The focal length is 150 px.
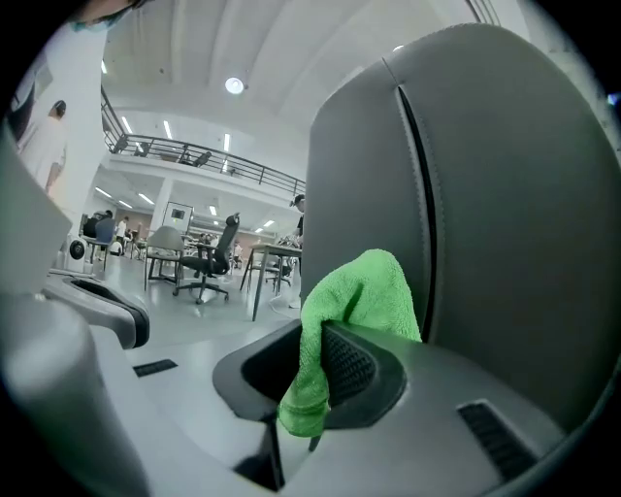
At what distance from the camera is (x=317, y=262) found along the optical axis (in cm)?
20.0

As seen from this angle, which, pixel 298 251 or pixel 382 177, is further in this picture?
pixel 298 251

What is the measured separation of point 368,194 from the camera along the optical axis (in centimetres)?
13.2

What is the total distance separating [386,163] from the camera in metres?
0.120

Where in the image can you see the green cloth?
(354,312)

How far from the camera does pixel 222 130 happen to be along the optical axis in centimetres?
430.1

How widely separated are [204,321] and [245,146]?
239.67 inches

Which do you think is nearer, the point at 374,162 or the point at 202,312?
the point at 374,162

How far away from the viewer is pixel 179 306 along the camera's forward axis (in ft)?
3.795

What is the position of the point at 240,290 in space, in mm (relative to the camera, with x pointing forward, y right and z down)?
(2370, -1220, 764)

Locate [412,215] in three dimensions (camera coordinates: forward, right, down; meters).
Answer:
(0.116, 0.093, -0.029)

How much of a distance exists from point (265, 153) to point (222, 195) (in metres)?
2.362

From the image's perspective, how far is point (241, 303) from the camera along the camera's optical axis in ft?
5.624

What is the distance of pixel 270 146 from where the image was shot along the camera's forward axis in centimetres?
495.6

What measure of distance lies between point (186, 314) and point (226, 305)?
0.518 metres

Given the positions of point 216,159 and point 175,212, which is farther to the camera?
point 216,159

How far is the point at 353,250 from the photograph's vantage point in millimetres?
150

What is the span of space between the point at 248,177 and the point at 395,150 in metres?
5.262
